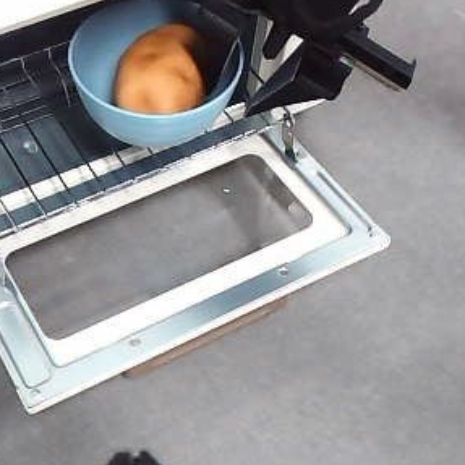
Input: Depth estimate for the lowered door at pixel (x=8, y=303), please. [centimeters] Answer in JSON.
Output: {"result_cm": 50.9}
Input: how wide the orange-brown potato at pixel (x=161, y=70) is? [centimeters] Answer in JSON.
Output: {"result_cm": 5.7}
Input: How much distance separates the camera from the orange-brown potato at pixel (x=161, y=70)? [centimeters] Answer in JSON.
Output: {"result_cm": 50.6}
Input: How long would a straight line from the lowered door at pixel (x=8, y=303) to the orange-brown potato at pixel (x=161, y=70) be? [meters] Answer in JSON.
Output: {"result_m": 0.192}
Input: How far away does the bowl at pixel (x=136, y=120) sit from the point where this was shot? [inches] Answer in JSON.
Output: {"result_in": 19.6}
